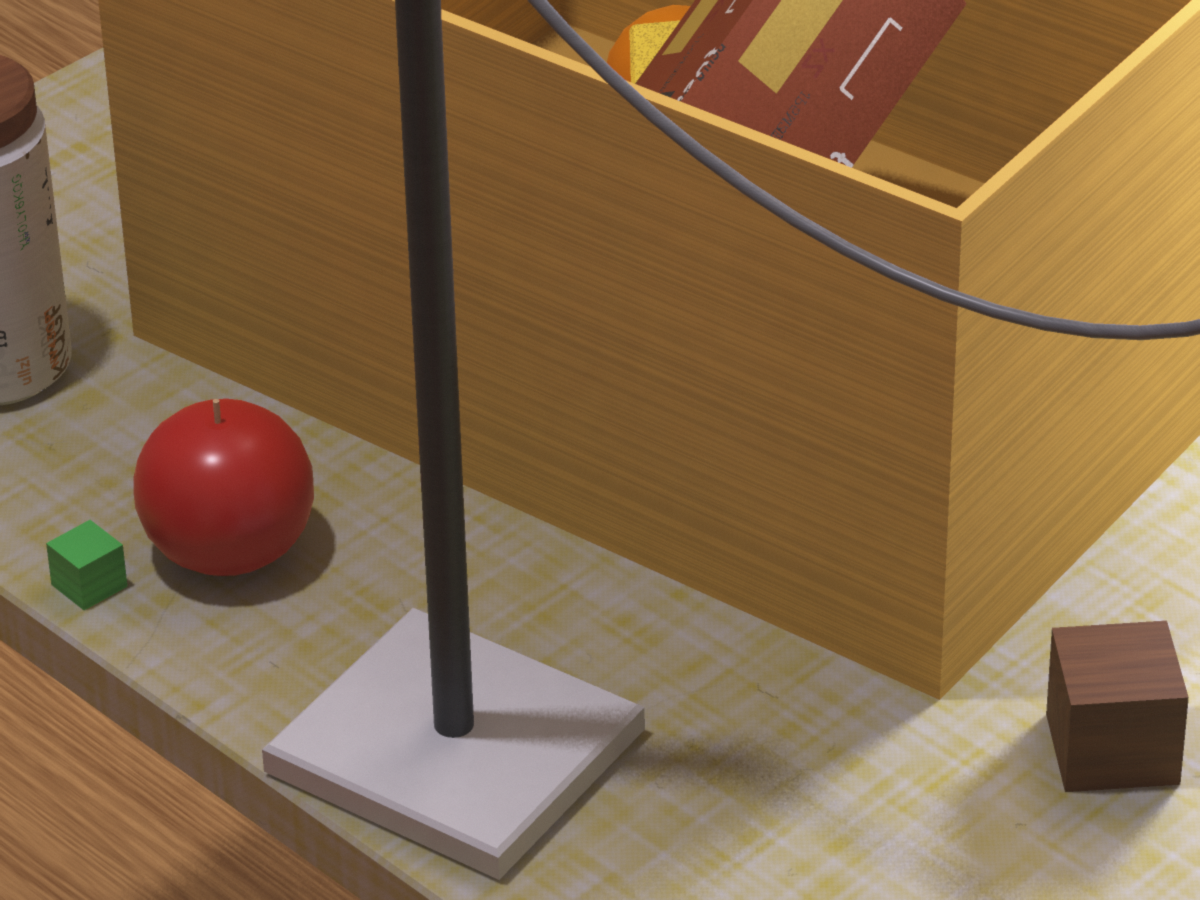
sensor-to-block at (1116,706) distance (m)	1.52
the surface at (785,658) z-depth (m)	1.60
distance between the cube at (87,564) and the block at (1116,706) (m)	0.40
farther one between the surface at (1069,347) and the surface at (865,167)	surface at (865,167)
camera-to-cube at (87,564) distance (m)	1.62
